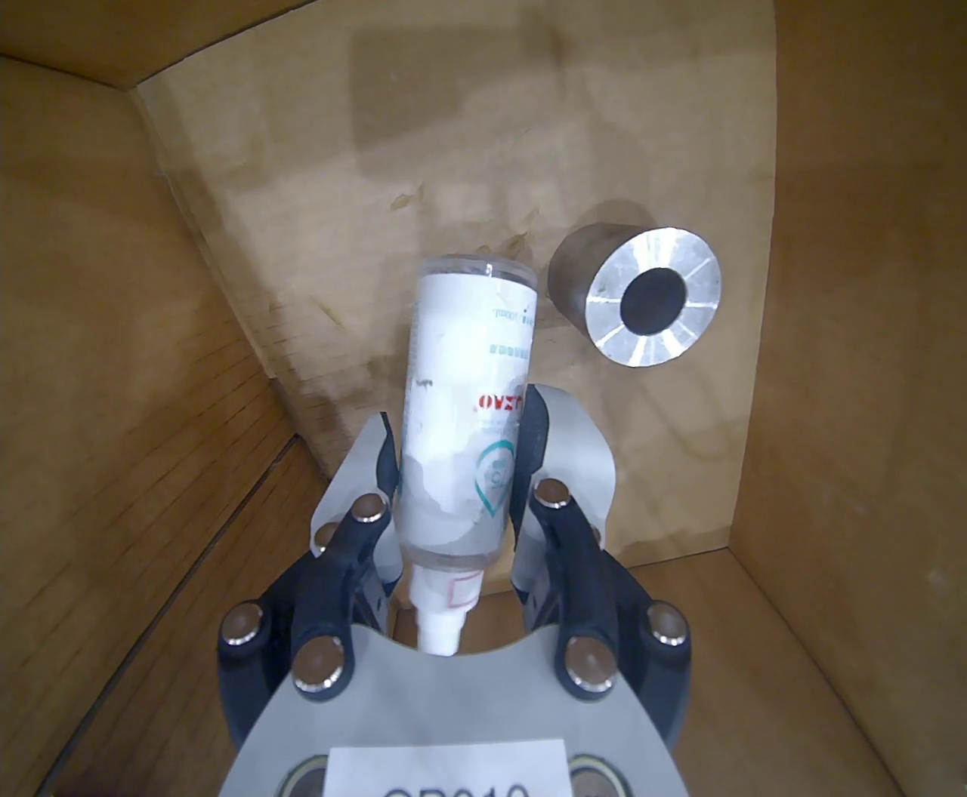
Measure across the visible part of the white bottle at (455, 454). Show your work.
True span: about 3.2 cm
Opposite edges: (402, 448), (513, 461)
Apparent span = sqrt((513 - 402)^2 + (461 - 448)^2) = 112 px
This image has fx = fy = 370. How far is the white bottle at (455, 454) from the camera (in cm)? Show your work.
Depth = focal length * true span / apparent span = 370 * 3.2 / 112 = 10.6 cm
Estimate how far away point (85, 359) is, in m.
0.106
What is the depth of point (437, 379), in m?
0.115
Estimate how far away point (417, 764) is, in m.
0.051
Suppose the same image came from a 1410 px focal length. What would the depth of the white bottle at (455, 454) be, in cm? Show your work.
Depth = focal length * true span / apparent span = 1410 * 3.2 / 112 = 40.3 cm
